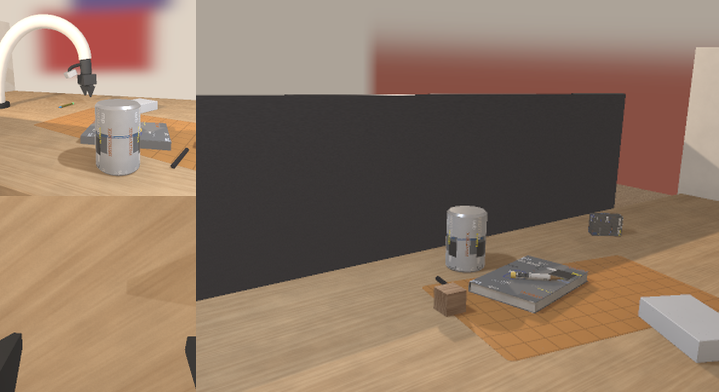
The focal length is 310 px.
Depth of point [50, 222] from the viewer, in cm?
12.3 centimetres
Report the depth value at point [159, 204]. [cm]
12.0 centimetres
How far does point [38, 227] lie from the point of view of this shot, in cm?
12.4 centimetres
Estimate how far from the lens point [18, 329] is. [cm]
15.0 centimetres
